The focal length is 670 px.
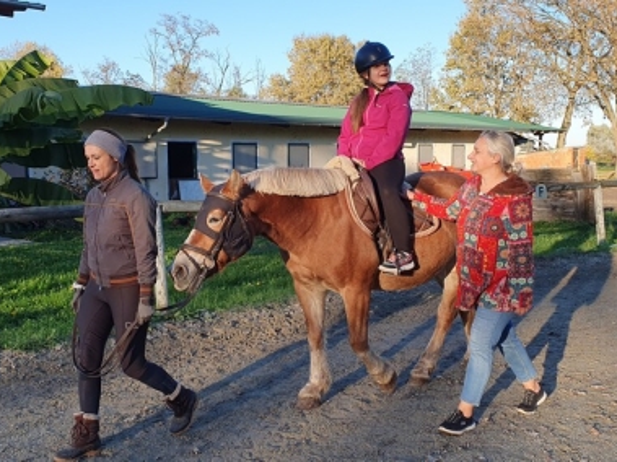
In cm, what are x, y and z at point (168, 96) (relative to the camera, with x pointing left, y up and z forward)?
(455, 436, 2150)

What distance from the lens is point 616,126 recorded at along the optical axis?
41.1 m

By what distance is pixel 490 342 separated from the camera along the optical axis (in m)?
4.04

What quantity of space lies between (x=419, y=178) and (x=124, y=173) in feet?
8.44

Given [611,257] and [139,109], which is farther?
[139,109]

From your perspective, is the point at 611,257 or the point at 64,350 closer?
the point at 64,350

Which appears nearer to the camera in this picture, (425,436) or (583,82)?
(425,436)

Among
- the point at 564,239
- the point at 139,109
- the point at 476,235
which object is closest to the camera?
the point at 476,235

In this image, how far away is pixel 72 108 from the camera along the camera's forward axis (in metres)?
6.03

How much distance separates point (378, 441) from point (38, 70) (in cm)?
542

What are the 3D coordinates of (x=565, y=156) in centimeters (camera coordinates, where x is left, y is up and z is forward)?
(-724, 209, 1919)

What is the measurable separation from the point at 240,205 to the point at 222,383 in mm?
1698

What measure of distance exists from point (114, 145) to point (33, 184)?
3.78 metres

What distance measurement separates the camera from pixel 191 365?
549 cm

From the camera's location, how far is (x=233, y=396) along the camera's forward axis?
473 centimetres

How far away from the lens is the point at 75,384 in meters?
4.94

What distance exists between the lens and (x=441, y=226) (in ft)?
16.5

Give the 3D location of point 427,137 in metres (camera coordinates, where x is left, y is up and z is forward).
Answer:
(-4.49, 3.55, 25.56)

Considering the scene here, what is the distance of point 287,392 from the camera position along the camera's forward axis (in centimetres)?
480

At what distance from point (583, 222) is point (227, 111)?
10.4m

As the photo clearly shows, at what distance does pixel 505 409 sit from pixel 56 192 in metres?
4.99

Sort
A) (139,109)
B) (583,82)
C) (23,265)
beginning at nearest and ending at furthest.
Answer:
(23,265) → (139,109) → (583,82)

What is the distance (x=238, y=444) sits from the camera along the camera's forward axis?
152 inches
